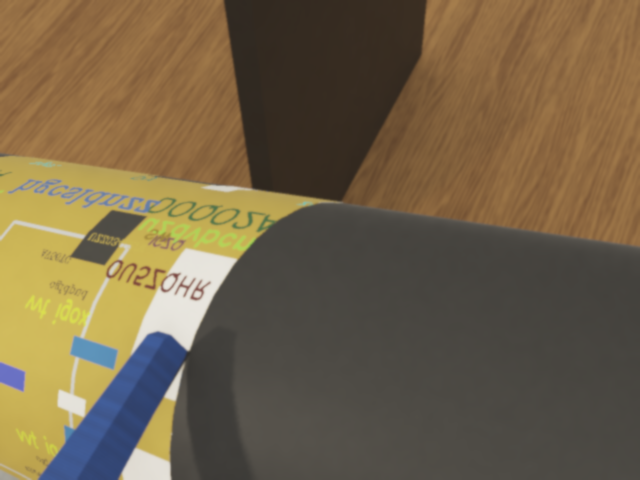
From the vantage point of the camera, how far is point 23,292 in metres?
0.19

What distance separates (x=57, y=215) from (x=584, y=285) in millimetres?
124

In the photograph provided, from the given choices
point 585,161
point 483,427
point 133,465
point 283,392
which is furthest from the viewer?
point 585,161

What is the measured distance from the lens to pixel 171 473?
0.16 m

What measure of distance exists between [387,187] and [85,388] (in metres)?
1.59

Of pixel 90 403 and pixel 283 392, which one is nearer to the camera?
pixel 283 392

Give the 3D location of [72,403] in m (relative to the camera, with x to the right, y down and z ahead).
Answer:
(-0.051, 0.034, 0.175)

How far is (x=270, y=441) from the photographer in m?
0.14

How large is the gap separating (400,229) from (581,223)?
1599mm

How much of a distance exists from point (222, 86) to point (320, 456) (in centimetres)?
183.6

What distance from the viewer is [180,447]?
157 millimetres

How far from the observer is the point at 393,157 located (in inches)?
70.47

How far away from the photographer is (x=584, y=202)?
1.71 metres

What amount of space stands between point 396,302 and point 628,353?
0.127 ft

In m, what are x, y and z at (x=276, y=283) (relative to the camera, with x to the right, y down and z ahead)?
(-0.008, 0.008, 0.158)

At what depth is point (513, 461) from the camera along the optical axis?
4.76 inches

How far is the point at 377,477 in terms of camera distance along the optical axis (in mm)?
132

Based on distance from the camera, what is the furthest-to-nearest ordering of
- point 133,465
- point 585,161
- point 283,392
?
point 585,161, point 133,465, point 283,392

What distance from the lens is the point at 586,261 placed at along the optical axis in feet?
0.46

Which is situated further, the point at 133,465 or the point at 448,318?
the point at 133,465

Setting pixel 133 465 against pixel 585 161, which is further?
pixel 585 161

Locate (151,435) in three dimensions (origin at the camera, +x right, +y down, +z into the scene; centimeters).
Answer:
(-3.2, 3.7, 16.1)
